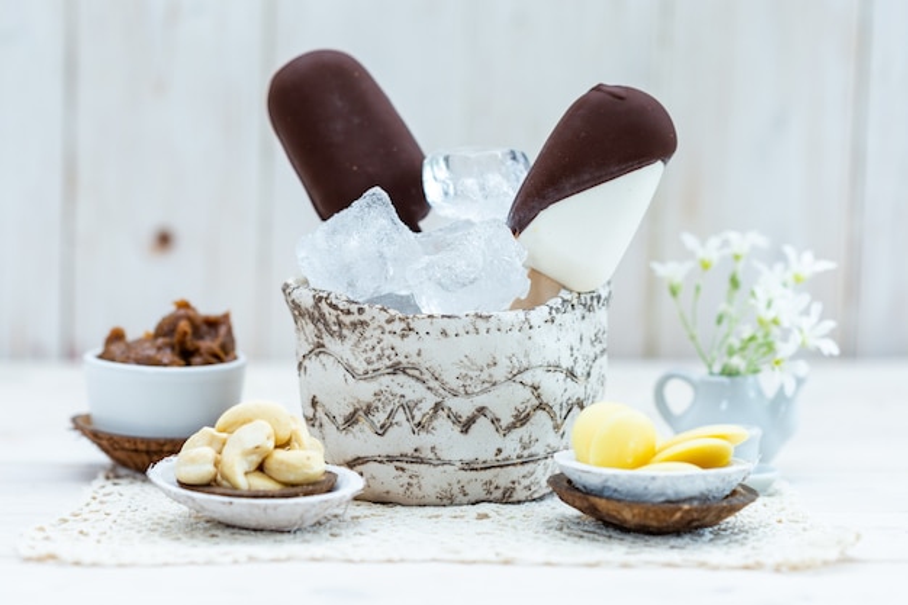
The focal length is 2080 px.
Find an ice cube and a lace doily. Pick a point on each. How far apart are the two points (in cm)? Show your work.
Ice cube: at (360, 250), depth ≈ 88.5 cm
Lace doily: at (425, 534), depth ≈ 83.2 cm
Offset across the image ≈ 11.9 cm
Depth offset = 88.5 − 83.2 = 5.3 cm
Straight-line distance = √(offset across the image² + depth offset²) = √(11.9² + 5.3²) = 13.0 cm
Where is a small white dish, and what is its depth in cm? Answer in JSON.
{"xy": [260, 505], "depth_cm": 80.6}
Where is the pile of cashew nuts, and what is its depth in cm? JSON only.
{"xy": [253, 450], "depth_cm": 81.4}
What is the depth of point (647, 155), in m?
0.875
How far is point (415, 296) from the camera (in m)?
0.882
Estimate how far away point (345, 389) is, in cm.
88.8
